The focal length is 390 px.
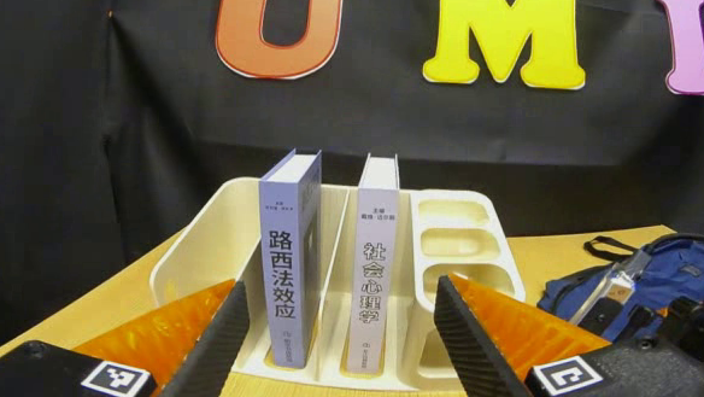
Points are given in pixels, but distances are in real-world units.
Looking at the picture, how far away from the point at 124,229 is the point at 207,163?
31.5 cm

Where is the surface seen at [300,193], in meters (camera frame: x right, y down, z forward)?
(-0.043, -0.004, 0.324)

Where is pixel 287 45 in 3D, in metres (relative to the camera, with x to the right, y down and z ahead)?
(-0.128, -0.337, 0.694)

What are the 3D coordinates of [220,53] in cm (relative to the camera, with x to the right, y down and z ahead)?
(-27.2, -32.4, 70.0)

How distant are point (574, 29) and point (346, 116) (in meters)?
0.518

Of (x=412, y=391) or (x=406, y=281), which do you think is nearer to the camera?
(x=412, y=391)

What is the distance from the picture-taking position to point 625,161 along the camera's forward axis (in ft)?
2.242

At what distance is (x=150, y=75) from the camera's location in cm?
71.5

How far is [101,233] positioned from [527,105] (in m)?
1.000

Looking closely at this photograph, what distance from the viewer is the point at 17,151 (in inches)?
22.31

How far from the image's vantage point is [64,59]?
607mm

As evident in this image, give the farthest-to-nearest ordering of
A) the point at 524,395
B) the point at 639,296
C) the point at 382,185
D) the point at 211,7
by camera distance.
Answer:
the point at 211,7, the point at 639,296, the point at 382,185, the point at 524,395

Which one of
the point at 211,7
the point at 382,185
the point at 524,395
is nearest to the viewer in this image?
the point at 524,395

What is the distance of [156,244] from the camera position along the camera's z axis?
0.853 m

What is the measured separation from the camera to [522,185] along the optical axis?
0.738 metres

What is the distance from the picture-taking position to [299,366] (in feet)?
1.228

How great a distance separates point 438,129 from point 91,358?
71.7 cm

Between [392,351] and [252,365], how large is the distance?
15.4 centimetres

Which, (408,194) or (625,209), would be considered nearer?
(408,194)

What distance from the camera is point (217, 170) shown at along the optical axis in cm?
77.5

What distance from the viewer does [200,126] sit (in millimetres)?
744

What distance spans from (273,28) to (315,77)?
0.479ft
